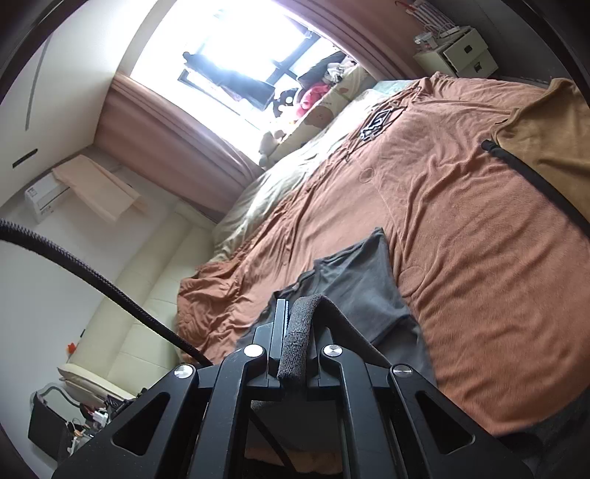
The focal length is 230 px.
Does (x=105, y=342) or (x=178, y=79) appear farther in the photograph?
(x=178, y=79)

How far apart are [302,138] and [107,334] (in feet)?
6.05

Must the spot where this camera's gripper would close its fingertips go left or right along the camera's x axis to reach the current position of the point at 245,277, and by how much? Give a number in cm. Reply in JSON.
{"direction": "left", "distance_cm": 19.1}

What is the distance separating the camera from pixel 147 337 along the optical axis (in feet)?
3.39

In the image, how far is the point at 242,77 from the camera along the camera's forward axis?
168.0cm

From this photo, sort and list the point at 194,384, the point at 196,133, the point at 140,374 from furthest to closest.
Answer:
the point at 196,133, the point at 140,374, the point at 194,384

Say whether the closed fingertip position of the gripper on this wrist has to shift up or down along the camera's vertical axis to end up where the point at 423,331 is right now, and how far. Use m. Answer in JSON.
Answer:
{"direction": "down", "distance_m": 0.068}

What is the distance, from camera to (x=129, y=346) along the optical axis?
93.9cm

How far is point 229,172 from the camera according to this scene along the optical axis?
5.735ft

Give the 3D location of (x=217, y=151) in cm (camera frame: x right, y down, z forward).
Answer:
(-59.5, -75.0, 165.8)

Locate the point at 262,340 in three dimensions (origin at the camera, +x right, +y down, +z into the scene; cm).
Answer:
(-1.3, 3.9, 9.4)

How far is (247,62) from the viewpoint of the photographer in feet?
5.45

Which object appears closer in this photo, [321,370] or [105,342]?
[321,370]

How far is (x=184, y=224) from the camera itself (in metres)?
1.90

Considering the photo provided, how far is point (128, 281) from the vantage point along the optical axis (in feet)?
4.13

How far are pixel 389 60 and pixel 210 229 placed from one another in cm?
196.9

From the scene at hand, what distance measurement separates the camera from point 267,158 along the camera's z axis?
174.8 cm

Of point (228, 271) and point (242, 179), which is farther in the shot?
point (242, 179)

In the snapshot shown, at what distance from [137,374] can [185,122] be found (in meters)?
1.77

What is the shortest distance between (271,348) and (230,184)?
1.85 meters

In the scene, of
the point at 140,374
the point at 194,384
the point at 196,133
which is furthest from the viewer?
the point at 196,133

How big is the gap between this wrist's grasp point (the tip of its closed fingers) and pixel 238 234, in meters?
1.16

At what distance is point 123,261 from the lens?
1.33 metres

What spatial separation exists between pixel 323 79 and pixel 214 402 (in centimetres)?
208.3

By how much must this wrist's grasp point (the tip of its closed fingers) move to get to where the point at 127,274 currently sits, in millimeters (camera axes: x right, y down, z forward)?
(-1124, 147, 1157)

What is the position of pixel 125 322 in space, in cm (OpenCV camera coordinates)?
(-95.8, 42.5, 103.2)

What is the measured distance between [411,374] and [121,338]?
1393 millimetres
